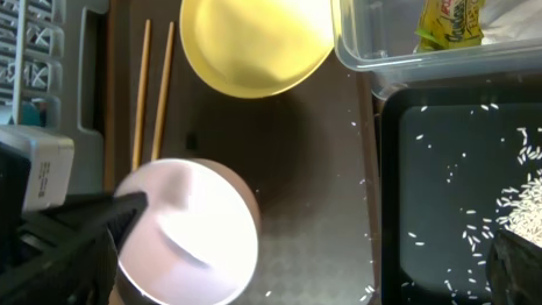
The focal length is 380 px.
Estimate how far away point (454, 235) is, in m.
0.305
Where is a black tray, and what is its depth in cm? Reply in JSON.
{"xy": [425, 200], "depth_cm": 31.6}
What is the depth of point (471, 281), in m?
0.297
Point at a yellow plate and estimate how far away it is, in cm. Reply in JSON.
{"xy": [257, 32], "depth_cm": 38.8}
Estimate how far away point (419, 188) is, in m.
0.319
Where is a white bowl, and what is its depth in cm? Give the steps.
Position in the image: (190, 249)
Edges: (129, 236), (257, 236)
Span in the image = 257 - 129 = 128 px
Real span ≈ 10.2 cm
Depth = focal length · real span / span in the image = 380 · 10.2 / 128 = 30.3 cm
